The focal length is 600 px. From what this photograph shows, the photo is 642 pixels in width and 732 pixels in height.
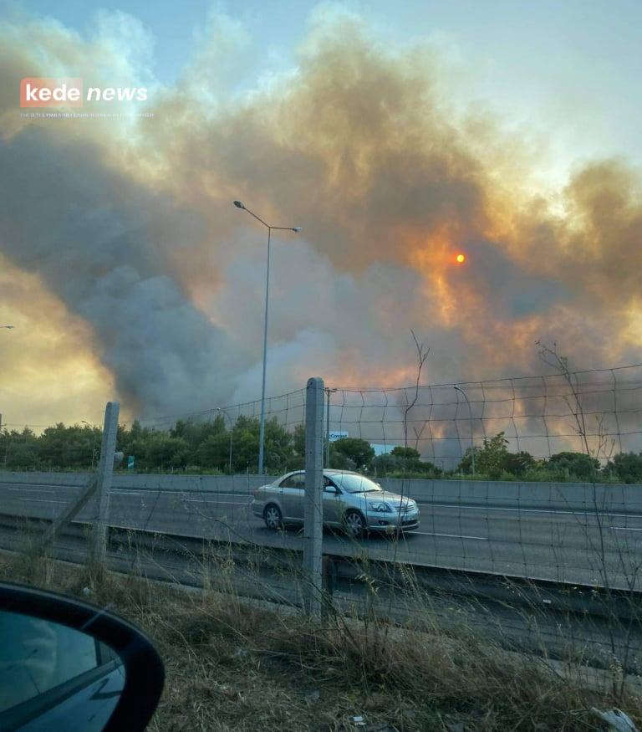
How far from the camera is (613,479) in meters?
4.32

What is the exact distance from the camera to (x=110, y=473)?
681 cm

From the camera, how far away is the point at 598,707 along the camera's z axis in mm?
2908

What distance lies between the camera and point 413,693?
129 inches

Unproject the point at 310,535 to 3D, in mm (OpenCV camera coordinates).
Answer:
(-79, 1285, 4523)

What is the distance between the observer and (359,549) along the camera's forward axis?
13.9 ft

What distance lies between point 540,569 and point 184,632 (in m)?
4.74

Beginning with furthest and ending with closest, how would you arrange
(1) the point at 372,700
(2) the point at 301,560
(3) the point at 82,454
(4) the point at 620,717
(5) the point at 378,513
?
(3) the point at 82,454, (5) the point at 378,513, (2) the point at 301,560, (1) the point at 372,700, (4) the point at 620,717

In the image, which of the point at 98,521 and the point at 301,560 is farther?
the point at 98,521

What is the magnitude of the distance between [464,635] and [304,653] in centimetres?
106

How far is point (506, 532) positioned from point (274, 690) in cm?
970

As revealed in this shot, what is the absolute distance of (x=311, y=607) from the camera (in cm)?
433

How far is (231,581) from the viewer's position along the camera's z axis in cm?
485

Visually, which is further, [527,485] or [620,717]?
[527,485]

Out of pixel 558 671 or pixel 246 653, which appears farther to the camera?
pixel 246 653

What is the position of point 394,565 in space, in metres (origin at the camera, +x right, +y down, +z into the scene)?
(0.51, 1.39, 4.15)

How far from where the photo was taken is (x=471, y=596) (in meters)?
4.20

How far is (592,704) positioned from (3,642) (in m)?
2.72

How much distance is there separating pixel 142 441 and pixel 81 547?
322cm

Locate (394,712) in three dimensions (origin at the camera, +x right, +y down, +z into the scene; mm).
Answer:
(391, 1831, 3160)

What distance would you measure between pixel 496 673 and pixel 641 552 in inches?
208

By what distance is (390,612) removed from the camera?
392cm

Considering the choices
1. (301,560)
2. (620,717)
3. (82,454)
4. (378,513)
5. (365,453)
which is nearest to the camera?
(620,717)
